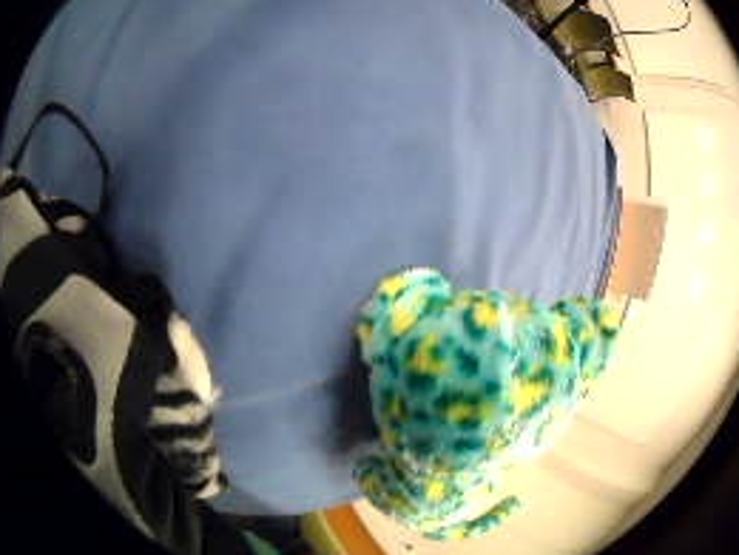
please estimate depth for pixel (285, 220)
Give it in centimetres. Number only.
5.2
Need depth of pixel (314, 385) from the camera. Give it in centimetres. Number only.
7.2
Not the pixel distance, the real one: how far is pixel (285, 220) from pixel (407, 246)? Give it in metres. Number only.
0.037
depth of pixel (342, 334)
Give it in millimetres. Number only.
68
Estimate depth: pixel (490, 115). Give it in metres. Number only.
0.062
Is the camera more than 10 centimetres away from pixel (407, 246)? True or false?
false
